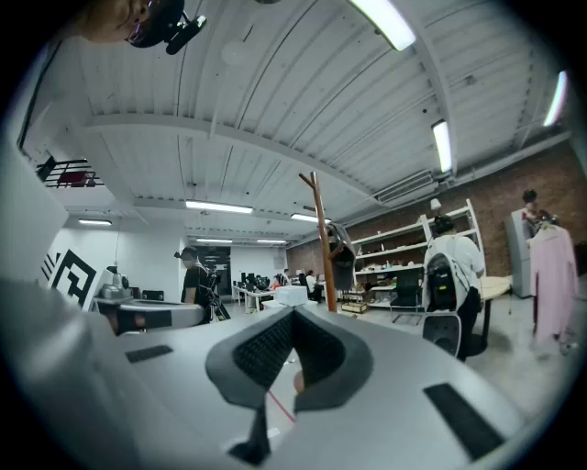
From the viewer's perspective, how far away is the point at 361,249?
3755 millimetres

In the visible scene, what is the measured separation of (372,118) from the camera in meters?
1.235

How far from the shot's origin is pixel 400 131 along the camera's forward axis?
1345 mm

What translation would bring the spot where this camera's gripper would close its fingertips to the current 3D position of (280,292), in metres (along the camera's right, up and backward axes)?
(-0.218, -0.809, -1.903)

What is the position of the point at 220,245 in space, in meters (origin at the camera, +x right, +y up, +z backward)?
(-2.837, -0.376, -4.899)

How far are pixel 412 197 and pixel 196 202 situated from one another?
172.35 inches

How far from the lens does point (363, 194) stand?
2.682 meters

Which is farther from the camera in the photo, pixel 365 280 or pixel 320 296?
pixel 320 296

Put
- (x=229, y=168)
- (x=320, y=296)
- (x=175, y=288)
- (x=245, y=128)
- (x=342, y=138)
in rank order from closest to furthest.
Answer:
(x=245, y=128)
(x=342, y=138)
(x=229, y=168)
(x=175, y=288)
(x=320, y=296)

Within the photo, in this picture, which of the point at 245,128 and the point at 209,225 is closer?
the point at 245,128

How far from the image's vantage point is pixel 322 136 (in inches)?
60.53

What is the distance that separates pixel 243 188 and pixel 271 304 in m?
2.113

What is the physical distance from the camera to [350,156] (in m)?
1.893

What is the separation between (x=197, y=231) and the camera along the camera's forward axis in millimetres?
4106

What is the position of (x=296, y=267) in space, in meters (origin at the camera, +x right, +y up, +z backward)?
(0.063, -1.198, -5.106)

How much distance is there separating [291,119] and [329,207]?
254.6 cm

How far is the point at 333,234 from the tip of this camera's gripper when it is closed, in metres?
0.497

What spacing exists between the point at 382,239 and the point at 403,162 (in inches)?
76.51

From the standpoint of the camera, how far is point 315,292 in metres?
4.593

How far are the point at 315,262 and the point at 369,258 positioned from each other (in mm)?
1950

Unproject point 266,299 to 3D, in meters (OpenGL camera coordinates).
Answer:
(-0.769, -1.722, -3.489)

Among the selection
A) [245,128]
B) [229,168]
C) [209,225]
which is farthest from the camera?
[209,225]

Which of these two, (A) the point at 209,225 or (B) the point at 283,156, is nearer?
(B) the point at 283,156

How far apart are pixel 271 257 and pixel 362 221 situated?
3.352m

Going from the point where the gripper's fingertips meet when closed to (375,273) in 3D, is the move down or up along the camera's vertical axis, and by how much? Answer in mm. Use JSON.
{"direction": "down", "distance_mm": 937}

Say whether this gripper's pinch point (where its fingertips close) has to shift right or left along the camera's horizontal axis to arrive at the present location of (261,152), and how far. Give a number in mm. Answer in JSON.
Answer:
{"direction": "left", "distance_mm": 398}

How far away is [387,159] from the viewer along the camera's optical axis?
1905mm
